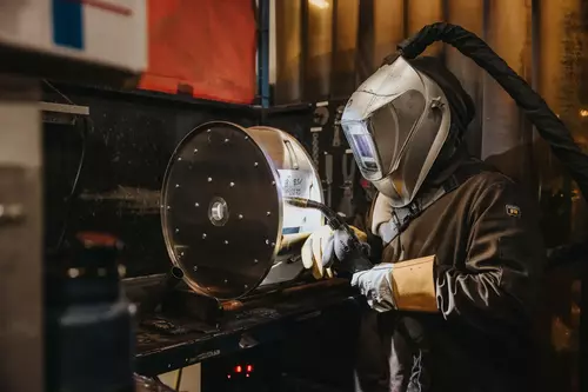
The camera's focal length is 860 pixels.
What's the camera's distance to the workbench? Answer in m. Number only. 1.82
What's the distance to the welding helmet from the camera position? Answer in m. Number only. 1.82
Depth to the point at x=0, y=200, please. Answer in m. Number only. 0.99
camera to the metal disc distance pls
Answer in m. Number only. 1.88
